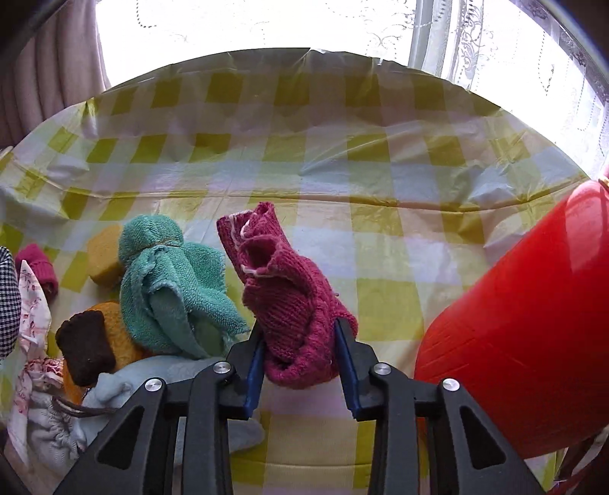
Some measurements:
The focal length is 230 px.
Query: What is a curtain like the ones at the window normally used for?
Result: It is used to block or soften light and give privacy.
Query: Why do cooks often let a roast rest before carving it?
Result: Resting helps the meat hold on to its juices when it is cut.
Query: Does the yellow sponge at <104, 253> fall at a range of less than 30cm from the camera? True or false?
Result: True
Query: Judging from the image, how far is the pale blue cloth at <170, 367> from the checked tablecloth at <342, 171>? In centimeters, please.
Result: Straight line: 27cm.
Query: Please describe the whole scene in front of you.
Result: My gripper's two dark jaws are holding a knitted magenta item above a shiny yellow and white checked covering. To the left is a heap of soft things, including a teal towel-like bundle and a pale blue-grey cloth, while a large, smooth red object is on the right. Bright light comes through sheer curtains at the back.
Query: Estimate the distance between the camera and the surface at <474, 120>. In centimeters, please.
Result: 24cm, roughly.
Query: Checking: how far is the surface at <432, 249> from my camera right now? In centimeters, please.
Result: 22cm.
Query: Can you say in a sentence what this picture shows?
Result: A dark gripper is holding a rolled-up magenta knitted item over a checked covering, with a pile of cloths on one side and a big red object on the other.
